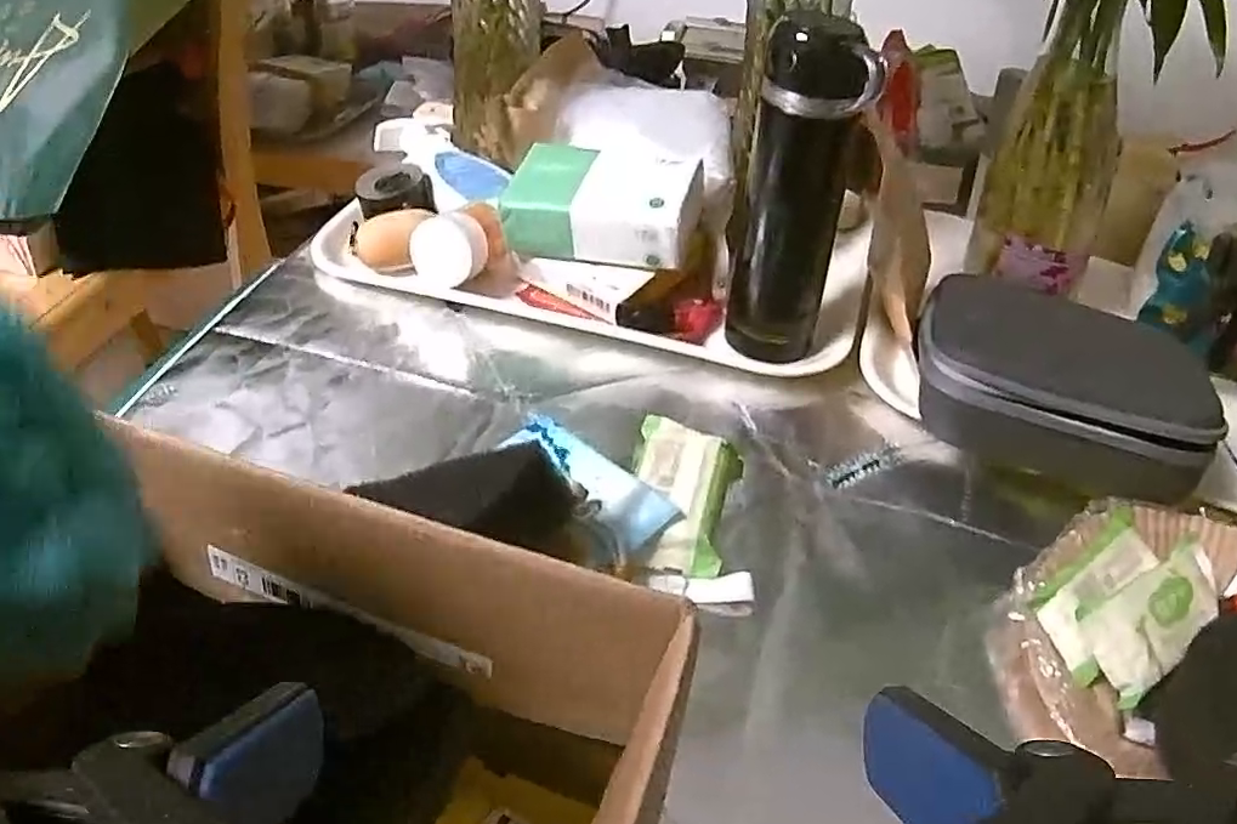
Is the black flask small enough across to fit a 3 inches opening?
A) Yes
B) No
A

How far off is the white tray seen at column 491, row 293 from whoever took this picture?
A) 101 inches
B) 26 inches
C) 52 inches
B

